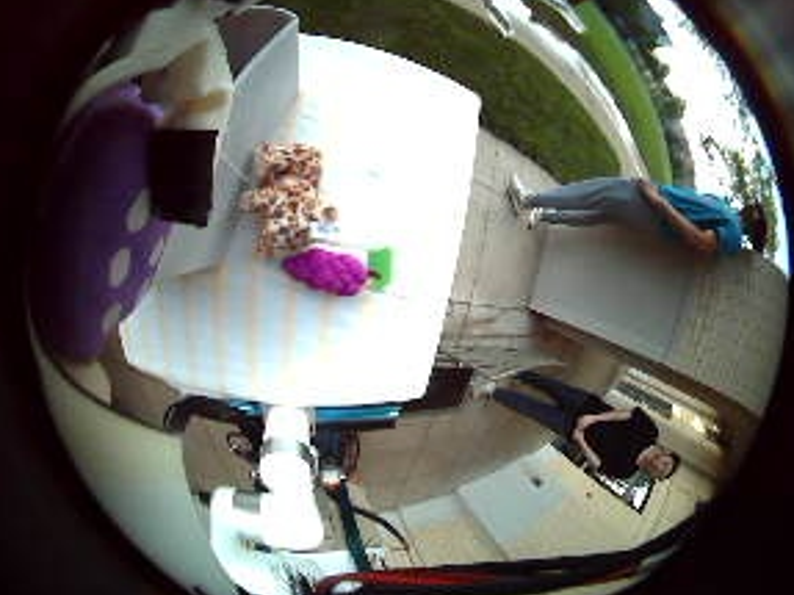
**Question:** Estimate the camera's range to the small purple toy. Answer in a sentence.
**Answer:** It's 11.0 inches away.

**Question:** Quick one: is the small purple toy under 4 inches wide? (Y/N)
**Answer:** Y.

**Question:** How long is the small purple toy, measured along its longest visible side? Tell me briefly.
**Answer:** around 4.6 inches

